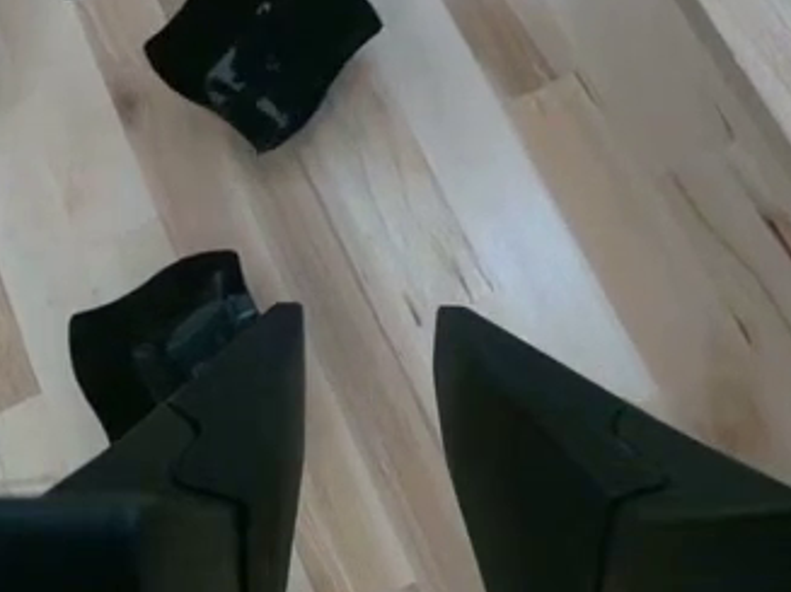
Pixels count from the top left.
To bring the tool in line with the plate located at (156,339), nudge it left.
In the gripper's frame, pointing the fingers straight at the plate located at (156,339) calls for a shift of 8 centimeters left and 13 centimeters down.
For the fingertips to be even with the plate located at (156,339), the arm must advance 22 centimeters.
